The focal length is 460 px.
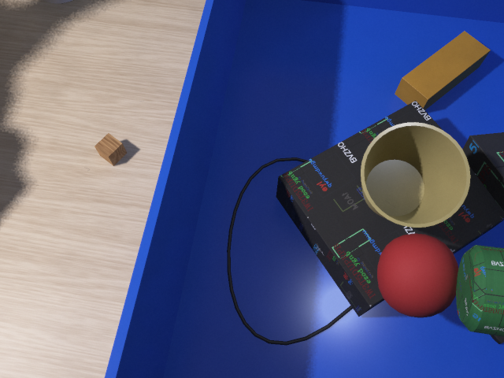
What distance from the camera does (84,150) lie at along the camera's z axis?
1.866 feet

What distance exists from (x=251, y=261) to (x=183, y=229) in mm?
93

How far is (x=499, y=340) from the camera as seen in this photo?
0.46m

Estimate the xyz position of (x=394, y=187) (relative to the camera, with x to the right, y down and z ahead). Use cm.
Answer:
(14.4, -0.2, 46.5)

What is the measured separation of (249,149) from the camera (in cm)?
56.6

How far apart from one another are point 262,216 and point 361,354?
17.9cm

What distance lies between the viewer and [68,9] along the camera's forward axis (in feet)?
2.19

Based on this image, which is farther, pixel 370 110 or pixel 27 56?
pixel 27 56

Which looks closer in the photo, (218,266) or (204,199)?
(218,266)

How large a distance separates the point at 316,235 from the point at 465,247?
7.03 inches

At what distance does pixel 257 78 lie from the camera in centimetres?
61.1

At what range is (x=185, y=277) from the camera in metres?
0.50

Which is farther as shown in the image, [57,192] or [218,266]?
[57,192]

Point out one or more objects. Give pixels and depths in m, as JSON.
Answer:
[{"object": "block", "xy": [110, 149], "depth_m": 0.543}]

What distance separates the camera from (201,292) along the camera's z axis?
1.615 feet

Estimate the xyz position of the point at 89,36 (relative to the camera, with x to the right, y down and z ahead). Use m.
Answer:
(-0.228, -0.214, 0.646)

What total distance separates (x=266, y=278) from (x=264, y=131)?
7.30 inches

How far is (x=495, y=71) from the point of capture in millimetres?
616
